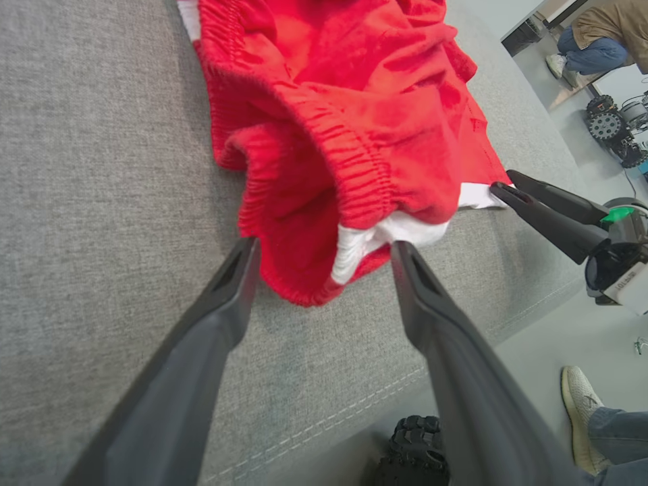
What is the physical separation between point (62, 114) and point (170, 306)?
0.075 meters

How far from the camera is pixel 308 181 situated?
4.79 inches

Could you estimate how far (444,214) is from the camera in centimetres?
12.2

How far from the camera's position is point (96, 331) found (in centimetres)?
9.9

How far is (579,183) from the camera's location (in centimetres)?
44.1

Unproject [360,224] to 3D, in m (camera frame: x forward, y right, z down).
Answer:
(0.092, 0.010, -0.005)

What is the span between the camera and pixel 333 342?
0.154 metres

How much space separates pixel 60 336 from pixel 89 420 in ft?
0.087

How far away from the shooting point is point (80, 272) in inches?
3.89

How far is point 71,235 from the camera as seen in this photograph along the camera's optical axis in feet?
0.325

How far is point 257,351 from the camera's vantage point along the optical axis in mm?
130

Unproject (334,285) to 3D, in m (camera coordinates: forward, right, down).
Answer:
(0.103, 0.003, 0.013)

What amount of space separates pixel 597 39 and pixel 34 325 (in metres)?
2.704

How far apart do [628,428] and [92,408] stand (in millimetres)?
964

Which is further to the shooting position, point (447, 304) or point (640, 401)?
point (640, 401)

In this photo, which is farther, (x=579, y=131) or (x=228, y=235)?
(x=579, y=131)

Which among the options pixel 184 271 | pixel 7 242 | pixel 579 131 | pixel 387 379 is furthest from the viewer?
pixel 579 131

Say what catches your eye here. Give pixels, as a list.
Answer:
- garment [343, 81]
